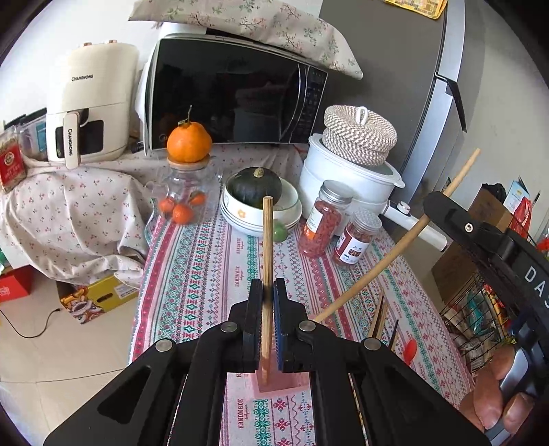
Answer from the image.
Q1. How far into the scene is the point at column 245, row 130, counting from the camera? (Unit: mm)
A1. Around 477 mm

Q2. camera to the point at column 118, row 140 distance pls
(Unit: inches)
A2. Around 14.5 in

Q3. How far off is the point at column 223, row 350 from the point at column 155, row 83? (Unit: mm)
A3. Around 433 mm

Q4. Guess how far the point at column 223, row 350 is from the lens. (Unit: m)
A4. Around 0.065 m

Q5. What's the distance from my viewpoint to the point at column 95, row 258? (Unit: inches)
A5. Around 15.9 in

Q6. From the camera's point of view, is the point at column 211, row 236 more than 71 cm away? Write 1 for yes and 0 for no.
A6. 0

